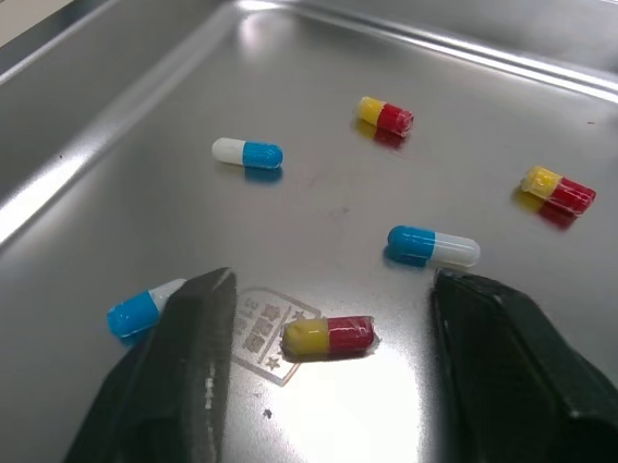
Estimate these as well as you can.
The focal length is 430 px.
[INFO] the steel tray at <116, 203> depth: 0.116 m
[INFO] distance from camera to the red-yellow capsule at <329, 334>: 0.092 m
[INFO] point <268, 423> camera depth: 0.086 m
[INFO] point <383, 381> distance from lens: 0.092 m
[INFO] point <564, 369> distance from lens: 0.064 m
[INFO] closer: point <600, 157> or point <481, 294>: Point <481, 294>
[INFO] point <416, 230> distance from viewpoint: 0.107 m
